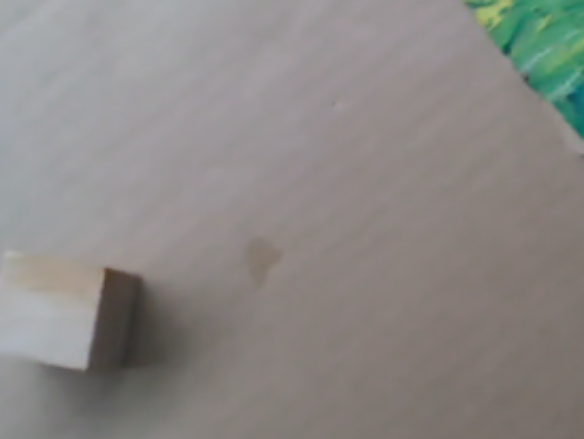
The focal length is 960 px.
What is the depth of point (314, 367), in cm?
30.3
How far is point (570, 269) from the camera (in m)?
0.305
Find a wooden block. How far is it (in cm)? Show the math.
Position in the image: (62, 299)
Opposite edges: (51, 365), (73, 263)
Size in the image = sqrt((73 - 51)^2 + (365 - 263)^2) = 104 px
Real size ≈ 3.0 cm
Depth = focal length * real size / size in the image = 960 * 3.0 / 104 = 27.7 cm
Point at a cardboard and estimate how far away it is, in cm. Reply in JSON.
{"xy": [252, 126], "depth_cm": 31.2}
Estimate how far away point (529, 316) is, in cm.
30.3
